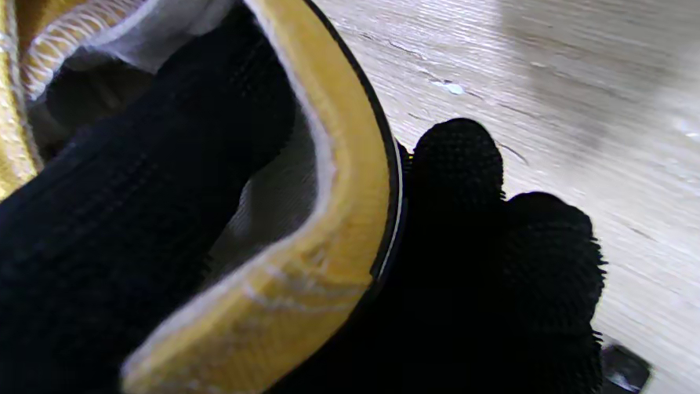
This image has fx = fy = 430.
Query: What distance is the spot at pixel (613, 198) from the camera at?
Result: 12.8 centimeters.
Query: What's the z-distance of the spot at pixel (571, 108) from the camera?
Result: 11.6 centimeters.
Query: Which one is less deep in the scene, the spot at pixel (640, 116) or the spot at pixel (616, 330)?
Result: The spot at pixel (640, 116).
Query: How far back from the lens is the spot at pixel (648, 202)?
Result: 12.1 centimeters.
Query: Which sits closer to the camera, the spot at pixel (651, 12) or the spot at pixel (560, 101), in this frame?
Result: The spot at pixel (651, 12).
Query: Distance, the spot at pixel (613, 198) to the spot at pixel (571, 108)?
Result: 3.1 centimeters.
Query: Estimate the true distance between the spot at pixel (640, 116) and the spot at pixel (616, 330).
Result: 10.1 centimeters.
